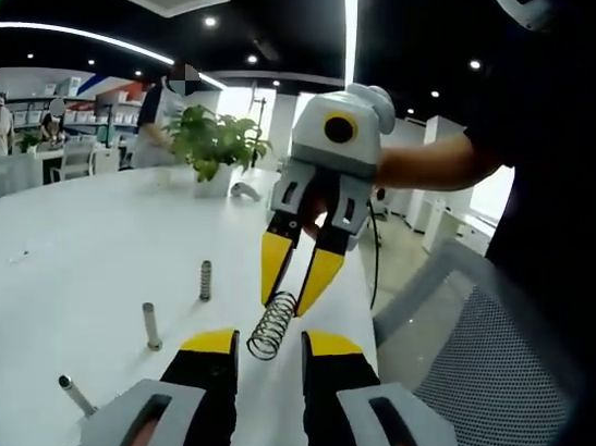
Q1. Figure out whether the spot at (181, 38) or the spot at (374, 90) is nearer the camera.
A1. The spot at (374, 90)

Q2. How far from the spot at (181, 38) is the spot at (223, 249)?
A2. 4602 mm

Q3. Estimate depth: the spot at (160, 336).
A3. 195 mm

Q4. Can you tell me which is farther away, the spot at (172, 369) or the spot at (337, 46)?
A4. The spot at (337, 46)

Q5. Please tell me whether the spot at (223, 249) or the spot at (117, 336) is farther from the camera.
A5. The spot at (223, 249)

